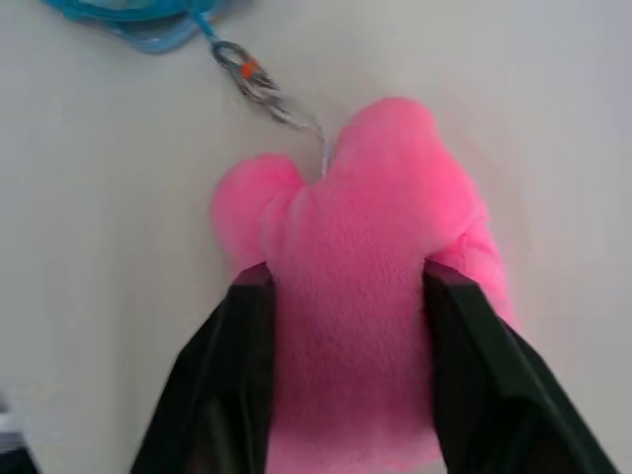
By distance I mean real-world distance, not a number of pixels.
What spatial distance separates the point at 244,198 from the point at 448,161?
2.08 inches

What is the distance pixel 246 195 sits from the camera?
0.341 feet

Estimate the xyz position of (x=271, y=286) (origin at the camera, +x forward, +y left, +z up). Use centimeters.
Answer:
(7.6, 0.8, -1.0)

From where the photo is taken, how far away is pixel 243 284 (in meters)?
0.072

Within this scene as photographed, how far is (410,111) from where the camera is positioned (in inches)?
3.85

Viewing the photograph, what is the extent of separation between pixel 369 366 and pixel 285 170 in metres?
0.057

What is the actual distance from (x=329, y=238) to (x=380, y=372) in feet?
0.091

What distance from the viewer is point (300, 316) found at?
78mm

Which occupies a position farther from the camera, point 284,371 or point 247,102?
point 247,102

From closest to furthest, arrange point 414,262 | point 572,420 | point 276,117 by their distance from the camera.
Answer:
1. point 572,420
2. point 414,262
3. point 276,117

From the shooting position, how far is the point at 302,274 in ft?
0.256

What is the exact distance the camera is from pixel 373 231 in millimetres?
80

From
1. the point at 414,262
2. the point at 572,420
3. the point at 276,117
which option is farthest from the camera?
the point at 276,117

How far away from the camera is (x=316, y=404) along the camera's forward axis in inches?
2.99

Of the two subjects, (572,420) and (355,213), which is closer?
(572,420)

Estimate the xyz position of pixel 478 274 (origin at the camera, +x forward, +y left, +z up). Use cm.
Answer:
(8.9, -3.9, -0.9)

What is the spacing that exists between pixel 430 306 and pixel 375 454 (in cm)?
3.0

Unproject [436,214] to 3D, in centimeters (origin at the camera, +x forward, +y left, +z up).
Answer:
(8.4, -2.7, 0.5)

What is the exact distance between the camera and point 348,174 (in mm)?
86

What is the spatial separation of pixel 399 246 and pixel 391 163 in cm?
2.0

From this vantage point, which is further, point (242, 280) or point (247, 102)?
point (247, 102)

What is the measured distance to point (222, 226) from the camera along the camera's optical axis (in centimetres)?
10.9
